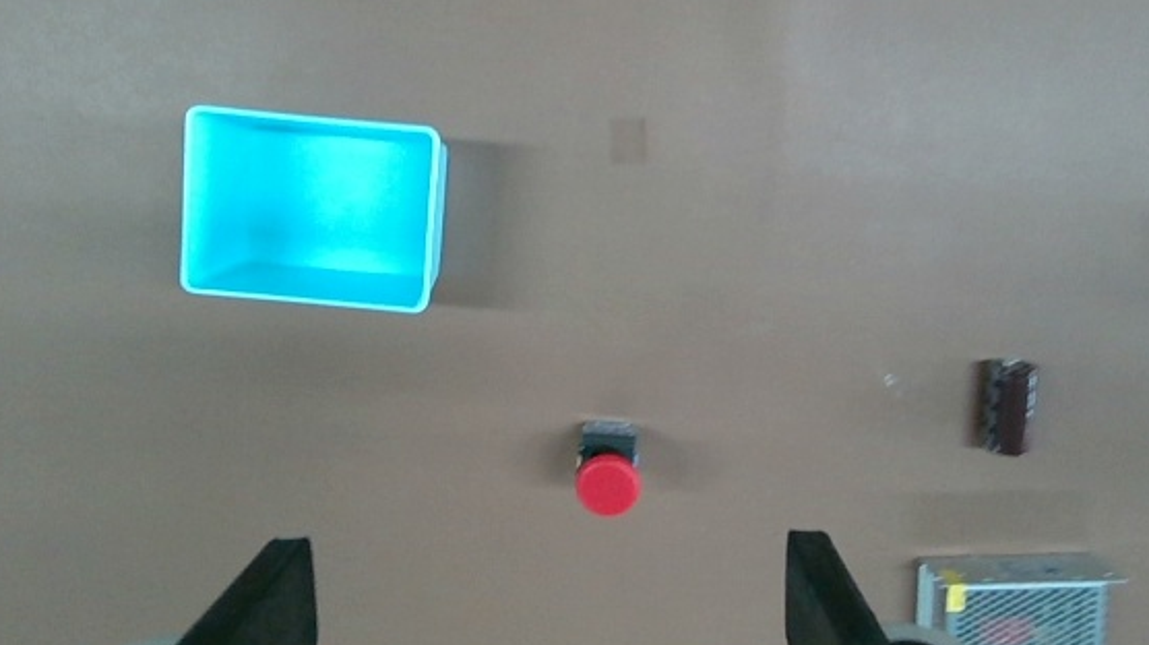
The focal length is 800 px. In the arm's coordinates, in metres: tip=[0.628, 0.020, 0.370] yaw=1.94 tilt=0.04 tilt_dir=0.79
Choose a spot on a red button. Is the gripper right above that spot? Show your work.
Red button: at (606, 478)
Going straight down, the gripper lands at: (580, 270)
Error right in the picture ~ 0.015 m
Error up in the picture ~ -0.118 m
Picture right, in the arm's axes = (cos(yaw), sin(yaw)) = (cos(1.94), sin(1.94)) = (-0.361, 0.933)
Picture up, in the arm's axes = (-sin(yaw), cos(yaw)) = (-0.933, -0.361)
Move = error right * picture right + error up * picture up = 0.015 * (-0.361, 0.933) + (-0.118) * (-0.933, -0.361) = (0.105, 0.057) m
Goal = tip + move = (0.628, 0.020) + (0.105, 0.057) = (0.733, 0.077) m
Length of the move = sqrt(0.105**2 + 0.057**2) = 0.119 m
Lined up (within 0.02 m)? 0.119 >= 0.02, so no
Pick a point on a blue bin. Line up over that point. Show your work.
Blue bin: at (306, 209)
Going straight down, the gripper lands at: (580, 270)
Error right in the picture ~ -0.182 m
Error up in the picture ~ 0.045 m
Picture right, in the arm's axes = (cos(yaw), sin(yaw)) = (cos(1.94), sin(1.94)) = (-0.361, 0.933)
Picture up, in the arm's axes = (-sin(yaw), cos(yaw)) = (-0.933, -0.361)
Move = error right * picture right + error up * picture up = -0.182 * (-0.361, 0.933) + 0.045 * (-0.933, -0.361) = (0.024, -0.186) m
Goal = tip + move = (0.628, 0.020) + (0.024, -0.186) = (0.652, -0.166) m
Length of the move = sqrt(0.024**2 + (-0.186)**2) = 0.188 m
Lined up before the move (within 0.02 m)? 0.188 >= 0.02, so no
